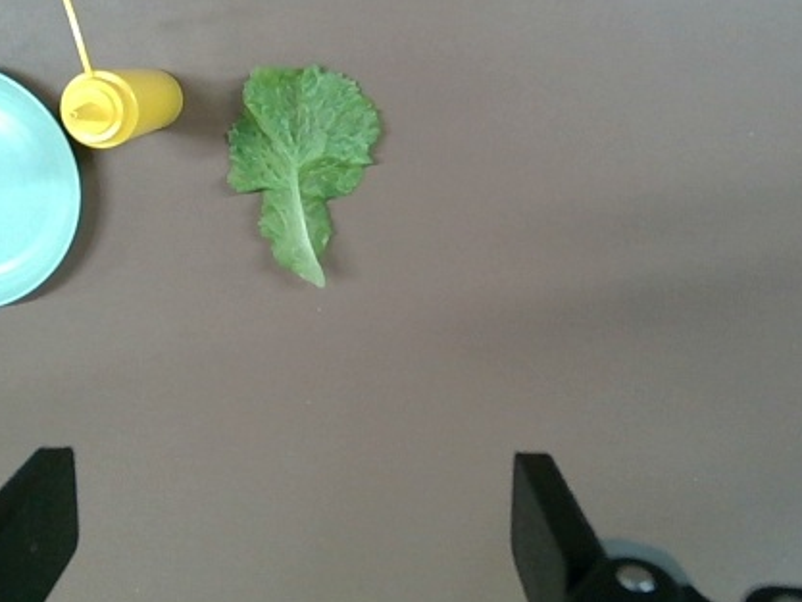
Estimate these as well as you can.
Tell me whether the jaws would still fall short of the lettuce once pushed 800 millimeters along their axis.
nope

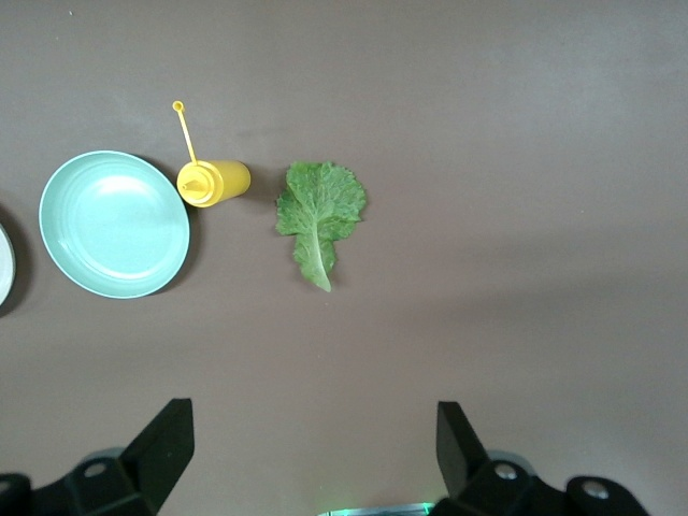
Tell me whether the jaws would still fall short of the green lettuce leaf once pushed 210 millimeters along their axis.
yep

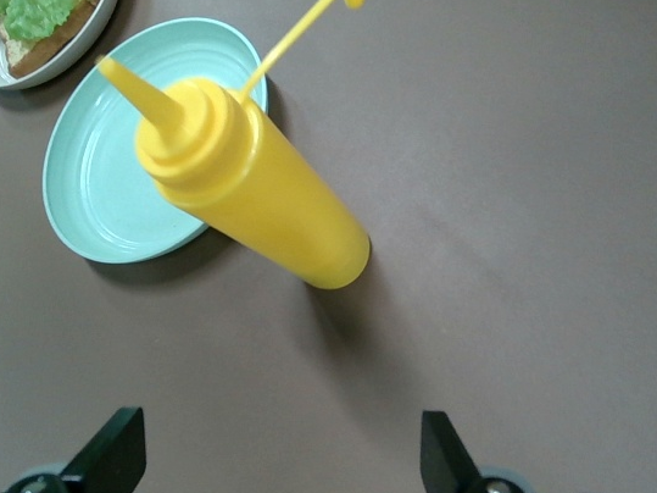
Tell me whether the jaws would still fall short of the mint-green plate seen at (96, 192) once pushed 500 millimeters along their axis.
nope

